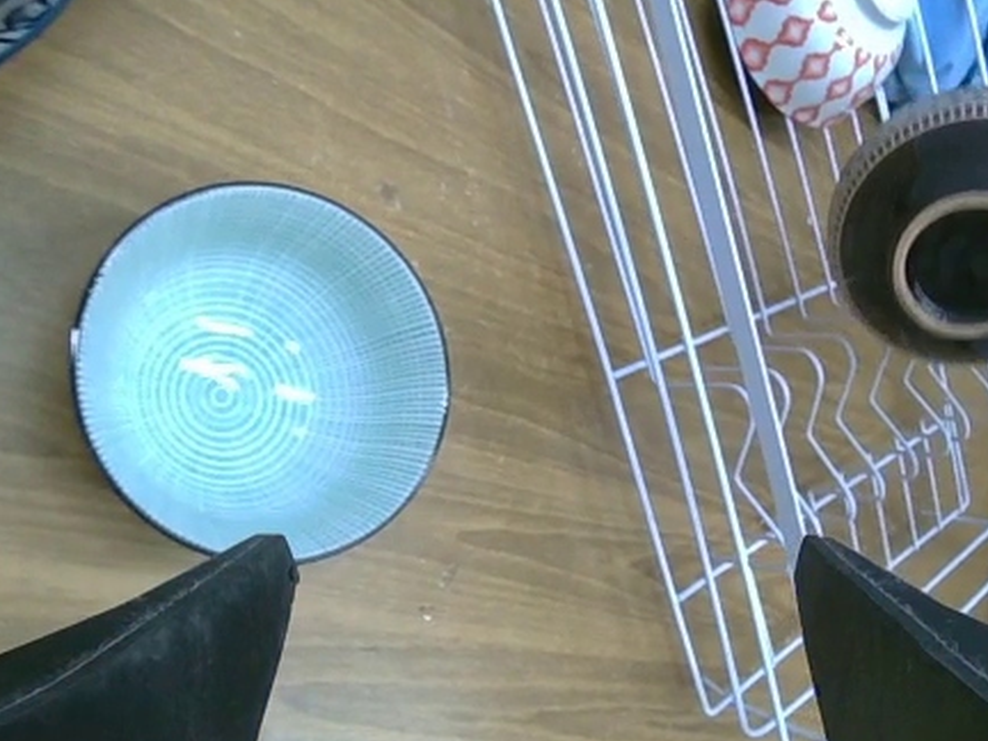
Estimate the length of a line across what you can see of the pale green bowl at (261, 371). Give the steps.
Physical size: about 11.2 cm
Opposite edges: (69, 352), (449, 388)
Size in pixels = sqrt((449 - 69)^2 + (388 - 352)^2) = 382 px
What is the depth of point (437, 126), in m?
0.367
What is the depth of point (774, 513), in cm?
49.7
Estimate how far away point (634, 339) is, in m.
0.434
